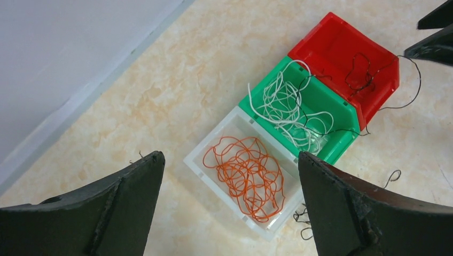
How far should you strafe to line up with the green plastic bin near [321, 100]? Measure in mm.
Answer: About 153 mm to the right, I think.
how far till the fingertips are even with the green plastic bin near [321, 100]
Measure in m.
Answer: 0.204 m from the fingertips.
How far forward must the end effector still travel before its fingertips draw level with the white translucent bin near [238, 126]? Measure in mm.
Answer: Something like 166 mm.
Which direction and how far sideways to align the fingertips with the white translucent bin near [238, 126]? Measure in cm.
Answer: About 1.3 cm to the right.
